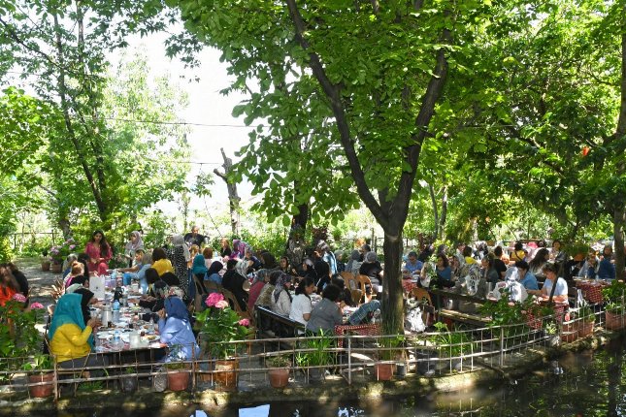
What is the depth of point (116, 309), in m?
10.137
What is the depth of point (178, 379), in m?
8.938
